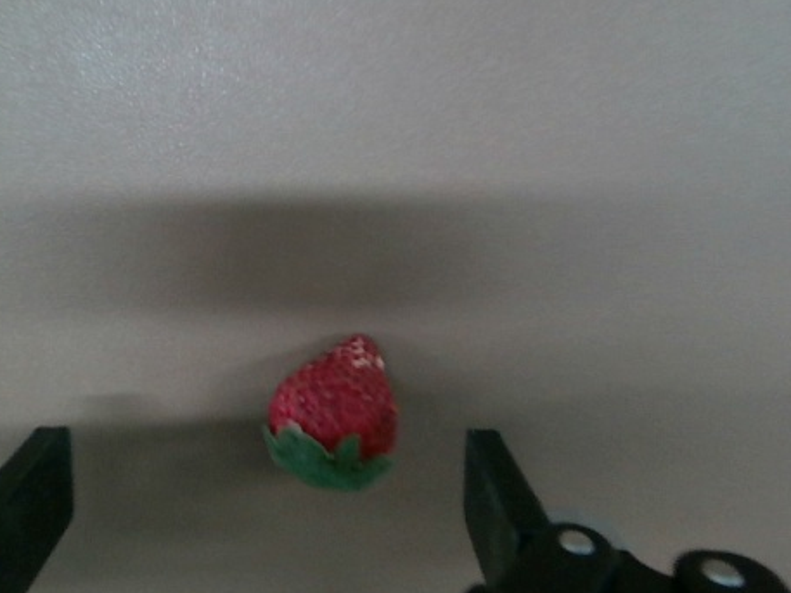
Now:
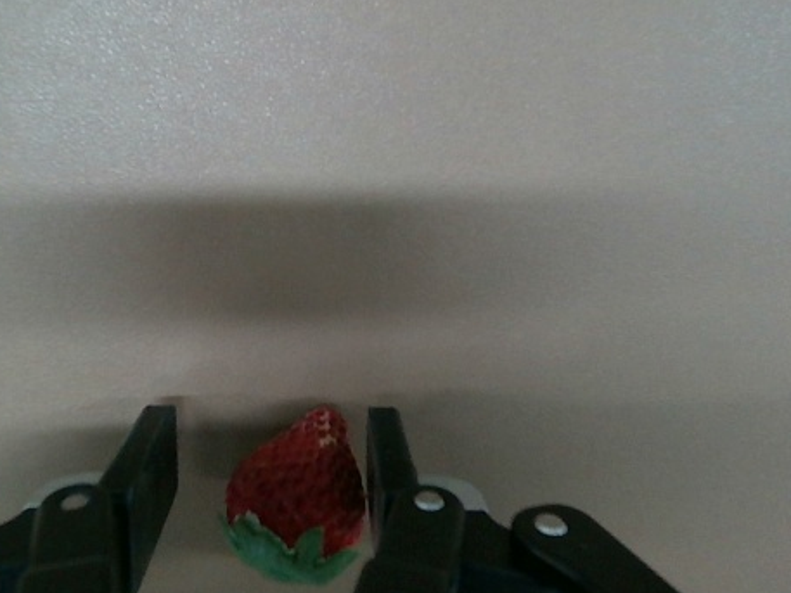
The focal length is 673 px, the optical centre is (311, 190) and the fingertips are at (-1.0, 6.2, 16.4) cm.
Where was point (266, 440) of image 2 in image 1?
[304, 365]
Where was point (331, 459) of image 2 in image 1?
[366, 378]
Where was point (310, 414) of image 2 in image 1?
[344, 340]
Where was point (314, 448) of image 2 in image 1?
[349, 369]
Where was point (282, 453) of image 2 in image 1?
[320, 374]
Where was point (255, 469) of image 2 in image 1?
[295, 388]
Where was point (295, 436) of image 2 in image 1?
[331, 359]
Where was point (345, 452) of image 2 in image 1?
[378, 374]
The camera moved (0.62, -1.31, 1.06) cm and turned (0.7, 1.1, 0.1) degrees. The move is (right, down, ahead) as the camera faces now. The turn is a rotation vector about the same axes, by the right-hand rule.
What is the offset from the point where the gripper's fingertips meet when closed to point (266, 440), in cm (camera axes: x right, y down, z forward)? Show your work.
In image 1: (304, 365)
Lens distortion: small
Without the rotation = (304, 365) rotated by (-0.7, -1.1, -0.1) degrees = (291, 374)
Shift in y = 374 − 440 = -66 px
Pixels from centre = 374 − 190 = 184 px
Depth = (focal length × move down − pixels from centre × move ahead) ÷ shift = (673 × (-1.31) − 184 × 1.06) ÷ (-66) = (-881.63 − 195.04) ÷ (-66) = -1076.67 ÷ (-66) = 16.3 cm
Right of the camera = (x − centre x) × depth ÷ focal length = (266 − 311) × 16.3 ÷ 673 = -1.1 cm
Down from the camera = (y − centre y) × depth ÷ focal length = (440 − 190) × 16.3 ÷ 673 = 6.1 cm
Offset = (right, down, depth) − fingertips = (-1.1, 6.1, 16.3) − (-1.0, 6.2, 16.4) = (-0.1, -0.1, -0.1) cm
Between the fingers? yes
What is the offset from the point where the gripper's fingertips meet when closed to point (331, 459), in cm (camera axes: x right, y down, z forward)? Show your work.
In image 1: (366, 378)
Lens distortion: small
Without the rotation = (366, 378) rotated by (-0.7, -1.1, -0.1) degrees = (354, 387)
Shift in y = 387 − 459 = -72 px
Pixels from centre = 387 − 190 = 197 px
Depth = (focal length × move down − pixels from centre × move ahead) ÷ shift = (673 × (-1.31) − 197 × 1.06) ÷ (-72) = (-881.63 − 208.82) ÷ (-72) = -1090.45 ÷ (-72) = 15.1 cm
Right of the camera = (x − centre x) × depth ÷ focal length = (331 − 311) × 15.1 ÷ 673 = 0.4 cm
Down from the camera = (y − centre y) × depth ÷ focal length = (459 − 190) × 15.1 ÷ 673 = 6.0 cm
Offset = (right, down, depth) − fingertips = (0.4, 6.0, 15.1) − (-1.0, 6.2, 16.4) = (1.4, -0.2, -1.3) cm
Between the fingers? yes
